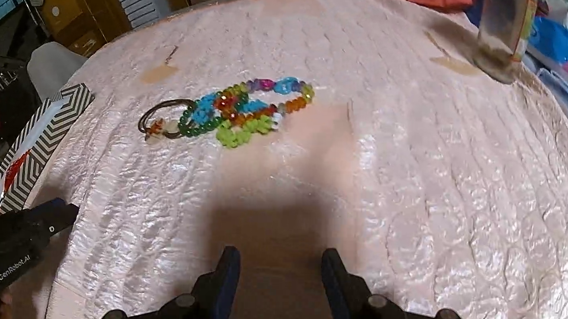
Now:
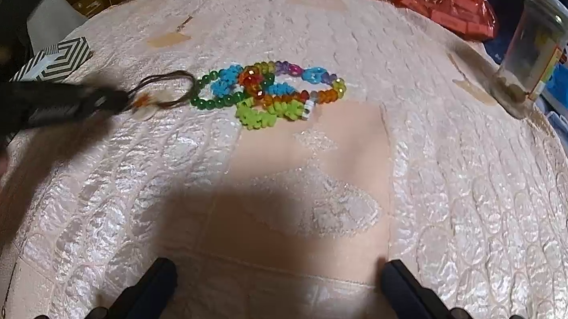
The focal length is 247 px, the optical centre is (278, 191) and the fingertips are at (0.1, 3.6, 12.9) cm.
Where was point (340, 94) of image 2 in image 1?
[308, 99]
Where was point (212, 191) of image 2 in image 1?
[201, 206]
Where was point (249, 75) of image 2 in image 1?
[222, 101]
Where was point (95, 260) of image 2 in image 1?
[116, 275]
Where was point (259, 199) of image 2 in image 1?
[239, 208]
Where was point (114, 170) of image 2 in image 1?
[124, 200]
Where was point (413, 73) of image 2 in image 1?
[386, 61]
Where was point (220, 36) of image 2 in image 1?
[203, 62]
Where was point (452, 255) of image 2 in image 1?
[426, 238]
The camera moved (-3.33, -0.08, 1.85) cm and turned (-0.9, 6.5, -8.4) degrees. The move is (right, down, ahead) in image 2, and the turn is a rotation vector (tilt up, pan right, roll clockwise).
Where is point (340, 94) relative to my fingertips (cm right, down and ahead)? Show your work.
Match in image 1: (308, 99)
Lens distortion: small
With the camera's turn undone = (308, 99) rotated by (0.9, -6.5, 8.4) degrees = (293, 99)
Shift in x = 293 − 340 = -47 px
Pixels from centre = 293 − 278 = 15 px
Depth = (focal length × move right − pixels from centre × move ahead) / shift = (247 × (-3.33) − 15 × 1.85) / (-47) = (-822.51 − 27.75) / (-47) = -850.26 / (-47) = 18.1 cm
Right of the camera ≈ 4.9 cm
Down from the camera ≈ -7.7 cm
Offset = (right, down, depth) − fingertips = (4.9, -7.7, 18.1) − (0.1, 3.6, 12.9) = (4.8, -11.3, 5.2) cm
If I closed now, would that point be between the fingertips? no
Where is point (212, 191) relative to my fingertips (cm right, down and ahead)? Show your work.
Match in image 1: (201, 206)
Lens distortion: small
With the camera's turn undone = (201, 206) rotated by (0.9, -6.5, 8.4) degrees = (168, 189)
Shift in x = 168 − 212 = -44 px
Pixels from centre = 168 − 278 = -110 px
Depth = (focal length × move right − pixels from centre × move ahead) / shift = (247 × (-3.33) − (-110) × 1.85) / (-44) = (-822.51 − (-203.5)) / (-44) = -619.01 / (-44) = 14.1 cm
Right of the camera = (x − centre x) × depth / focal length = (212 − 278) × 14.1 / 247 = -3.8 cm
Down from the camera = (y − centre y) × depth / focal length = (191 − 191) × 14.1 / 247 = 0.0 cm
Offset = (right, down, depth) − fingertips = (-3.8, 0.0, 14.1) − (0.1, 3.6, 12.9) = (-3.9, -3.6, 1.2) cm
If I closed now, would that point be between the fingertips? no
